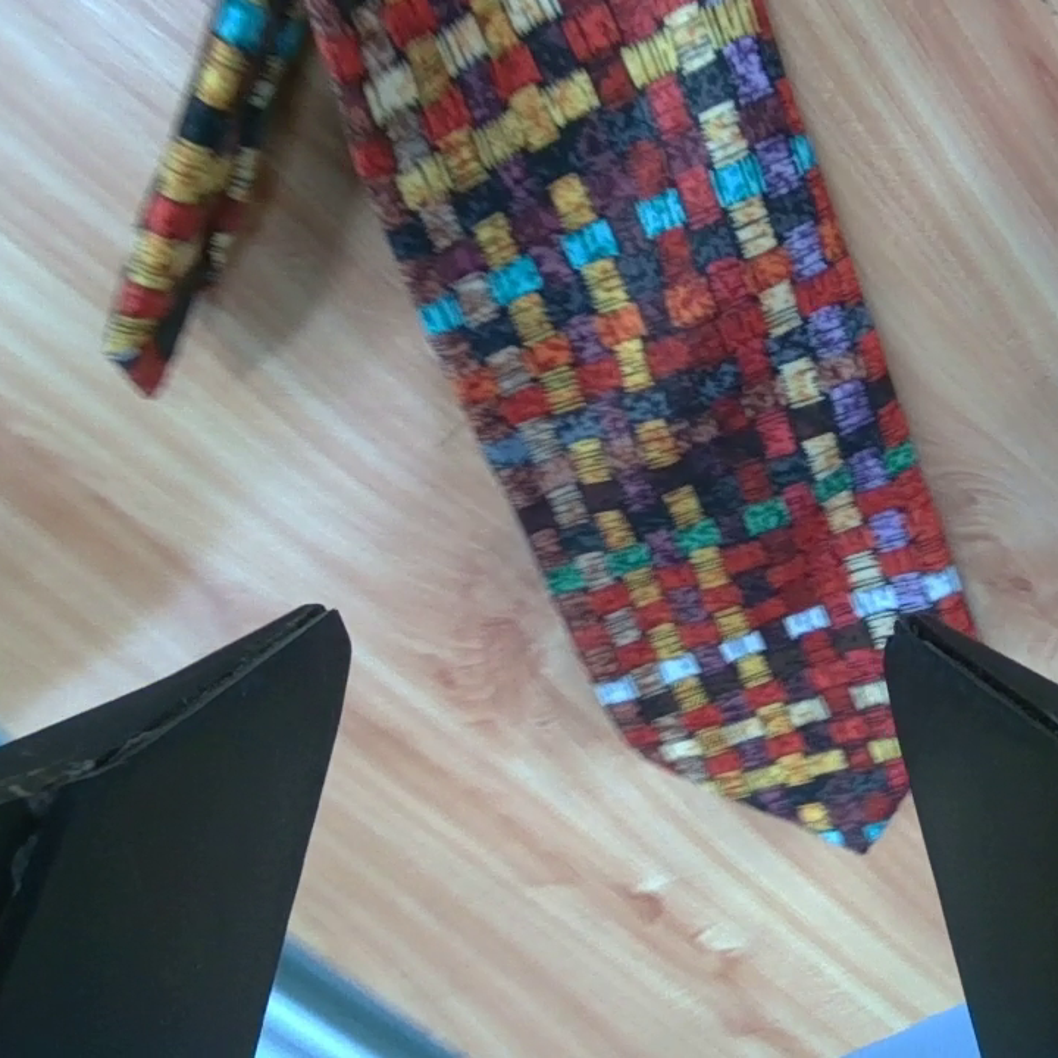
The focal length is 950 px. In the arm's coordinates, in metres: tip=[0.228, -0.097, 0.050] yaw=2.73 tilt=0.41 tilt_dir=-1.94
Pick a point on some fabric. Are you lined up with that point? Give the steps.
Fabric: pixel (585, 159)
Where the gripper would land: (617, 523)
Error right in the picture ≈ -0.004 m
Error up in the picture ≈ 0.067 m
Picture right, in the arm's axes = (cos(yaw), sin(yaw)) = (cos(2.73), sin(2.73)) = (-0.916, 0.400)
Picture up, in the arm's axes = (-sin(yaw), cos(yaw)) = (-0.400, -0.916)
Move = error right × picture right + error up × picture up = -0.004 × (-0.916, 0.400) + 0.067 × (-0.400, -0.916) = (-0.023, -0.063) m
New position = tip + move = (0.228, -0.097) + (-0.023, -0.063) = (0.205, -0.160) m
Length of the move = √((-0.023)² + (-0.063)²) = 0.067 m
Lined up (within 0.02 m)? 0.067 ≥ 0.02, so no
